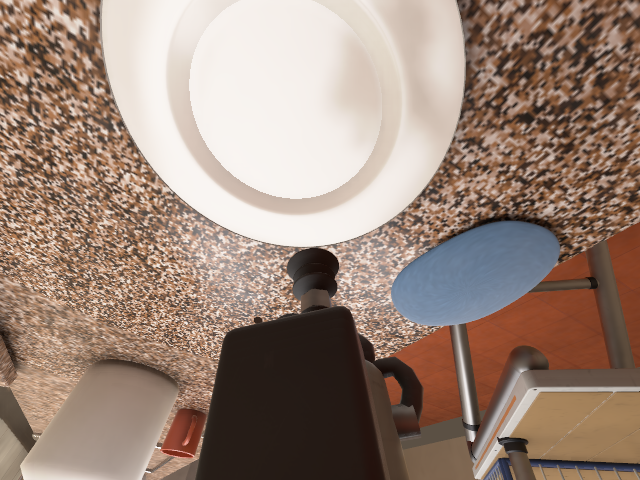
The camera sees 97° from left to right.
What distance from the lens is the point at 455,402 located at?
114.33 inches

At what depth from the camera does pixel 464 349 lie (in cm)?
88.7

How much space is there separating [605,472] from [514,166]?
2.652 ft

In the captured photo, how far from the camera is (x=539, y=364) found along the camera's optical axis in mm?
420

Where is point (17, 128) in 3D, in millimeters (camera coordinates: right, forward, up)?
(-278, 259, 102)

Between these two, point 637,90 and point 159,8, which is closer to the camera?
point 159,8

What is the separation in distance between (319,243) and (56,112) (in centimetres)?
26.1

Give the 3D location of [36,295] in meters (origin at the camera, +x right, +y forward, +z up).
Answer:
(-0.454, 0.452, -0.089)

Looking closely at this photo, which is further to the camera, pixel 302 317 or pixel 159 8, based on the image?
pixel 159 8

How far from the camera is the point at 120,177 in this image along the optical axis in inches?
11.23

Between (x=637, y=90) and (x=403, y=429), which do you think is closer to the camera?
(x=403, y=429)

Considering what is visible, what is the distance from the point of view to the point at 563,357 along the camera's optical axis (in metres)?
2.15

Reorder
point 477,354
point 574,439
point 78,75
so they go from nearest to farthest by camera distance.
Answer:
point 78,75, point 574,439, point 477,354

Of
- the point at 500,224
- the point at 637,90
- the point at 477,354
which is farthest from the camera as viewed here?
the point at 477,354

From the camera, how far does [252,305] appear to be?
41.7 centimetres

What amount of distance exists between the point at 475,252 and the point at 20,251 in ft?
1.88

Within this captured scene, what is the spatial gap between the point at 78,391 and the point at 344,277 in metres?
0.59

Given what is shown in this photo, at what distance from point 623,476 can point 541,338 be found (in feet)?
5.49

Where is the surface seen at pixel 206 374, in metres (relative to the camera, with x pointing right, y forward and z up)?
(-0.245, 0.608, -0.290)

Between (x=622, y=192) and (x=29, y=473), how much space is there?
2.918 feet

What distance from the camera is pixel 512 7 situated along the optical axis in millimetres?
175

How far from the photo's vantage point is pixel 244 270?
366 millimetres

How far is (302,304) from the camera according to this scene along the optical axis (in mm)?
115
